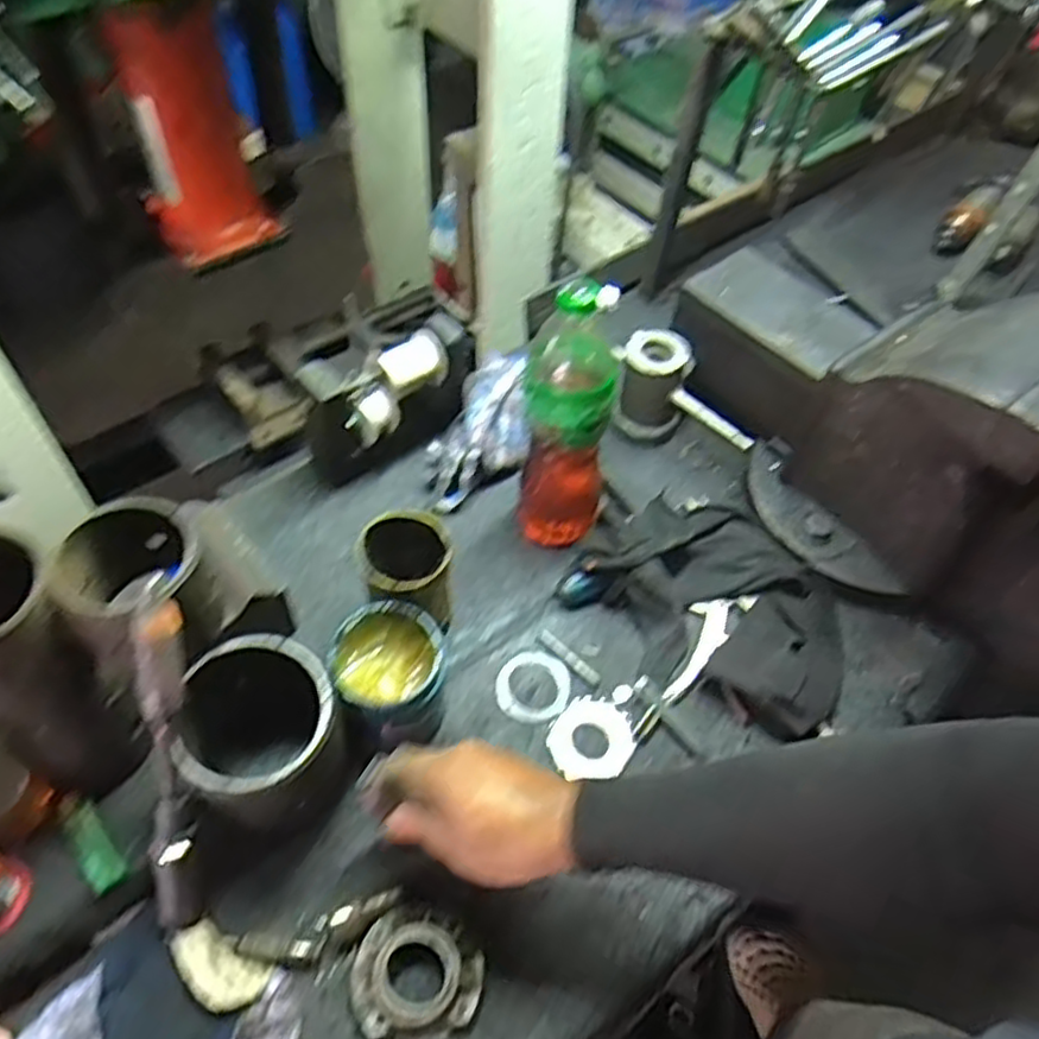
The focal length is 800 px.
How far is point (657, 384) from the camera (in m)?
0.833
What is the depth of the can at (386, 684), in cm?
64.6
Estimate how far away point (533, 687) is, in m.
0.707
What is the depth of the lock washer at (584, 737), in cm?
68.1
